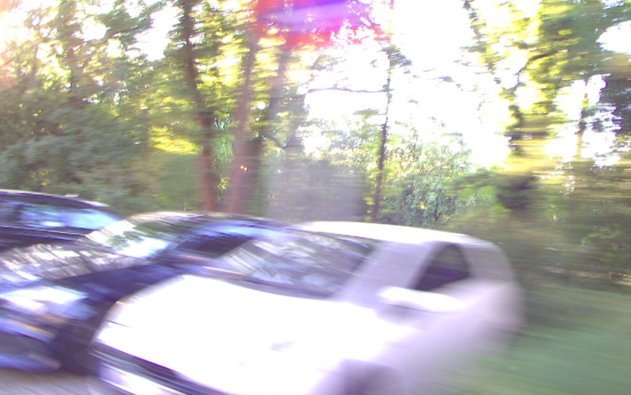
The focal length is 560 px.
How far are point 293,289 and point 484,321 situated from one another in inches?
80.5

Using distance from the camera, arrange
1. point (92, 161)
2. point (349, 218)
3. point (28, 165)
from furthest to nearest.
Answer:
point (28, 165), point (92, 161), point (349, 218)

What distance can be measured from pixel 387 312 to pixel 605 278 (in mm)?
4732

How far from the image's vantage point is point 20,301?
179 inches

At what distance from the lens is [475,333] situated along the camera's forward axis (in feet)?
15.7

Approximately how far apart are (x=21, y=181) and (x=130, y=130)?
3.34m

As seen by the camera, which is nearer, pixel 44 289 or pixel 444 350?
pixel 444 350

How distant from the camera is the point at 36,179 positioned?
19085mm

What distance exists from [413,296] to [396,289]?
0.42 ft

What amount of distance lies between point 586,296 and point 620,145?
1.98 m

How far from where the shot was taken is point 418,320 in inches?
157

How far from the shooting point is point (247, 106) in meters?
10.8

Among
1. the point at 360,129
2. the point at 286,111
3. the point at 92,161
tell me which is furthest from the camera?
the point at 360,129

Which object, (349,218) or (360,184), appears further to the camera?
(349,218)

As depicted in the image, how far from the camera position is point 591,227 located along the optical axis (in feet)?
22.6

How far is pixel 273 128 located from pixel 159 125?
27.8ft

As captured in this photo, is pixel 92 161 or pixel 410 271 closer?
pixel 410 271

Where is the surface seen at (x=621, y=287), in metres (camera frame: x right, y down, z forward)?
(3.90, 1.09, 6.78)

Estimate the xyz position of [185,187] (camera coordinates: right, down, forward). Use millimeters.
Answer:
(-3004, -200, 13465)

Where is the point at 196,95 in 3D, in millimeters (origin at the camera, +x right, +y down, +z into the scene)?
(-2246, -1849, 11145)

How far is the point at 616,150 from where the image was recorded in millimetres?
5561

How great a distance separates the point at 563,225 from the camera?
21.4ft

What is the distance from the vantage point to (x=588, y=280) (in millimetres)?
6253
